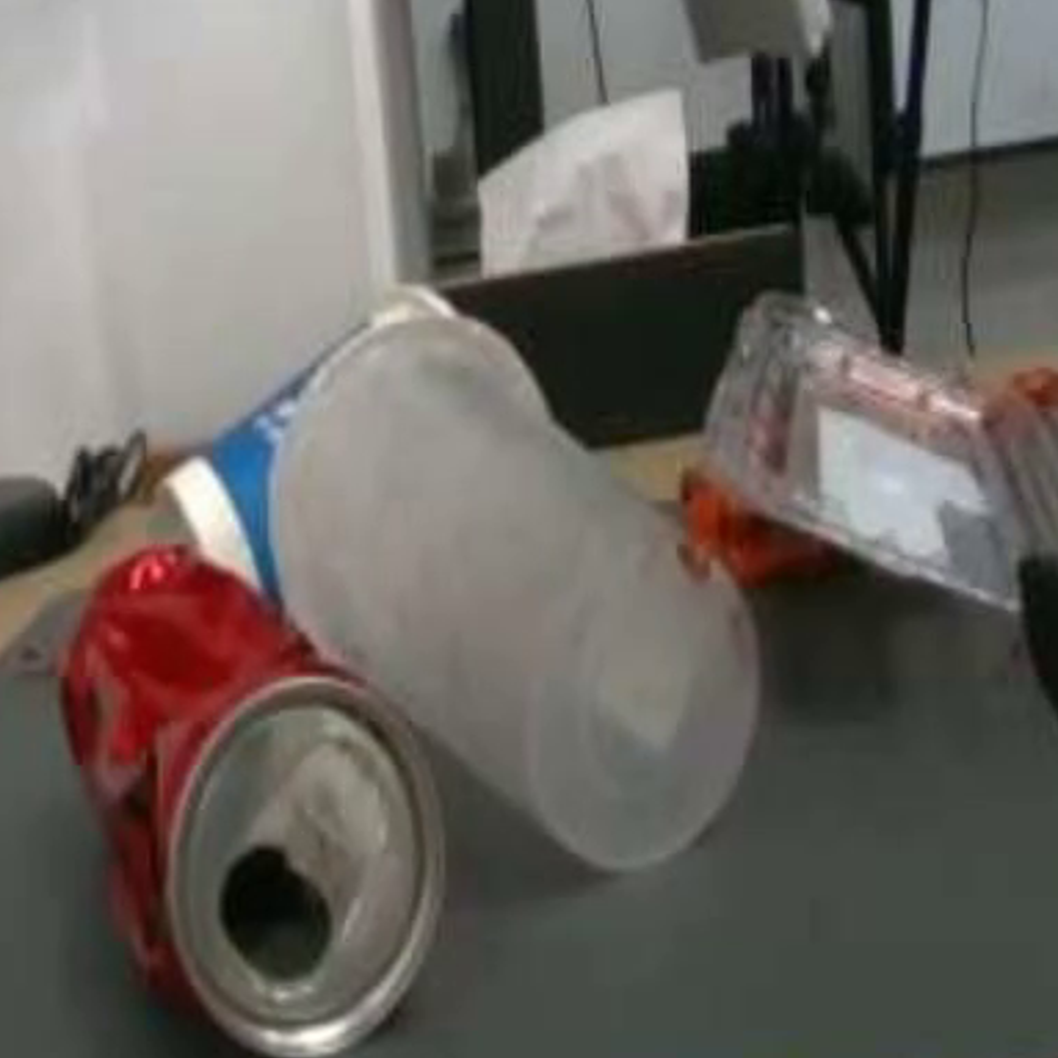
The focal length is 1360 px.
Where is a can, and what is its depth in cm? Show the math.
Position in the image: (266, 794)
Opposite edges: (124, 940), (348, 677)
Span in the image = √((348 - 124)² + (940 - 677)²) = 345 px
True span ≈ 6.4 cm
Depth = focal length · true span / span in the image = 1360 · 6.4 / 345 = 25.2 cm
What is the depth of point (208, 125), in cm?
77.8
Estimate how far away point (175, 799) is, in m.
0.239
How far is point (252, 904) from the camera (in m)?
0.268
